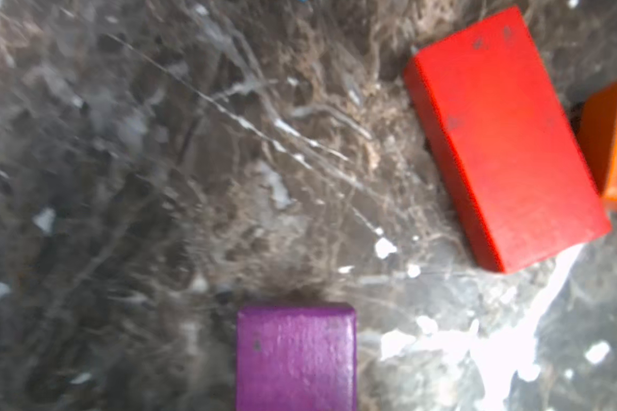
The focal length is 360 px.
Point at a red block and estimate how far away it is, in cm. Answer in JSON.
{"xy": [481, 91], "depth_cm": 9.4}
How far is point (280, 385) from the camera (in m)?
0.087
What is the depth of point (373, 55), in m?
0.111
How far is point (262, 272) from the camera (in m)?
0.113
